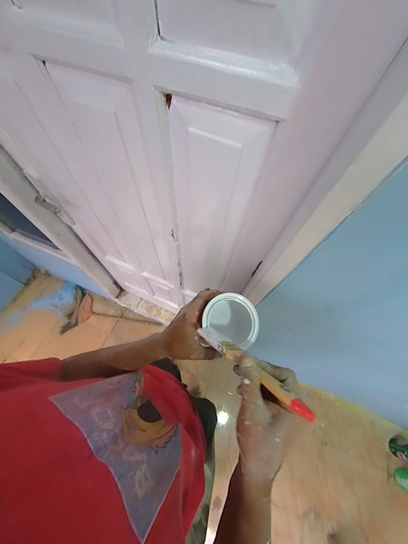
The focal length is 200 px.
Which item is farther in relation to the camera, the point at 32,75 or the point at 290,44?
the point at 32,75

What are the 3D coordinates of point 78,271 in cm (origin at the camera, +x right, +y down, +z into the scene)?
(-107.3, -0.1, 166.4)

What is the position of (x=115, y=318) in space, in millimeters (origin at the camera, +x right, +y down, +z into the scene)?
(-695, 365, 1535)

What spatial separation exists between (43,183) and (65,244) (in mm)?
372

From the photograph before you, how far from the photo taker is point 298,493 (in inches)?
40.97

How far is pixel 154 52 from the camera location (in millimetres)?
245

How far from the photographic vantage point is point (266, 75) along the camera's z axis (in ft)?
0.72

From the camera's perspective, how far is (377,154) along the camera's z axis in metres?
0.18

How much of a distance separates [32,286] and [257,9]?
2099 mm

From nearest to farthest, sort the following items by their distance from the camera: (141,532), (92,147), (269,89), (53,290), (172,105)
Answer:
(141,532), (269,89), (172,105), (92,147), (53,290)

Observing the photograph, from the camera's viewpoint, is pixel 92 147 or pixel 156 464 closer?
pixel 156 464

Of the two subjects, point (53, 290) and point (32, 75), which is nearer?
point (32, 75)

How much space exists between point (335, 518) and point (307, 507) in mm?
137

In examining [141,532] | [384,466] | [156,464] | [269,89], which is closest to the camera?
[141,532]

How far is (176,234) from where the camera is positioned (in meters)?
0.59

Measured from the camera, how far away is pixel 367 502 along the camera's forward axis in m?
1.15

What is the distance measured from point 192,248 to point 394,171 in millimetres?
660

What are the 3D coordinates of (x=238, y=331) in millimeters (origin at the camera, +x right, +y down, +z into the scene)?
(75, 126, 416)

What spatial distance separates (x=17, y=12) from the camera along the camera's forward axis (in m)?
0.28

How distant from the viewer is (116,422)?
268 millimetres

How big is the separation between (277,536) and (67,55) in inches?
76.78

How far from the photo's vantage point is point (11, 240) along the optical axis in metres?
1.22

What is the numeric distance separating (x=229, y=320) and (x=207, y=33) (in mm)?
429
